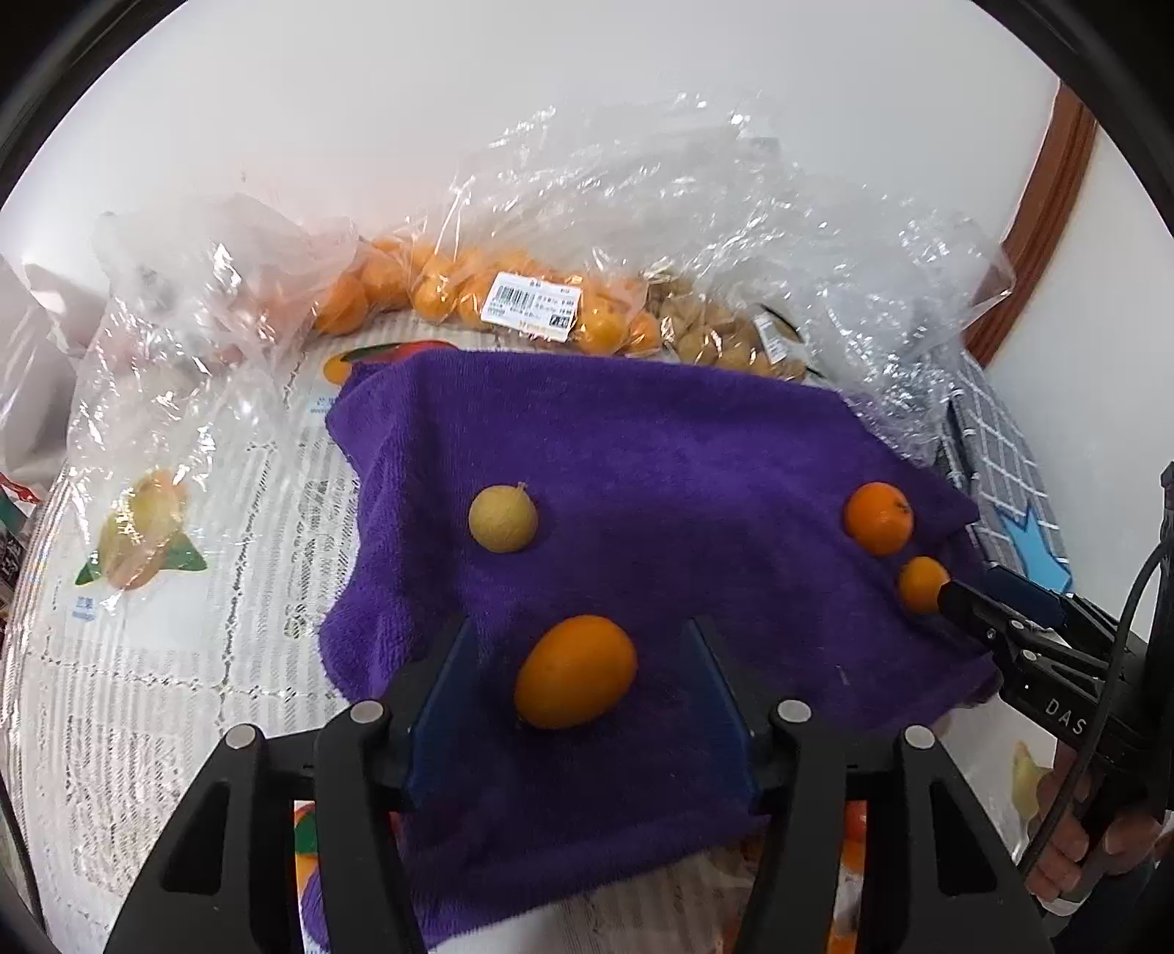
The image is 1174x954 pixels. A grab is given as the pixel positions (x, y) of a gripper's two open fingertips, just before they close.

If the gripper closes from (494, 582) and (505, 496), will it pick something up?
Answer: Yes

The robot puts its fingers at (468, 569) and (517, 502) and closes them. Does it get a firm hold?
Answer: Yes

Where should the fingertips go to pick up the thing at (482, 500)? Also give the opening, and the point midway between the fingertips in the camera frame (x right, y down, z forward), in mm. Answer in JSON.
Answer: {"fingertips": [[497, 607], [514, 479]], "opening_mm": 60, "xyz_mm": [-29, 11, 175]}

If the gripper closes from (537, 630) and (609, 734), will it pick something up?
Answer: Yes

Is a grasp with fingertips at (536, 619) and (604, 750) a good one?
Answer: Yes

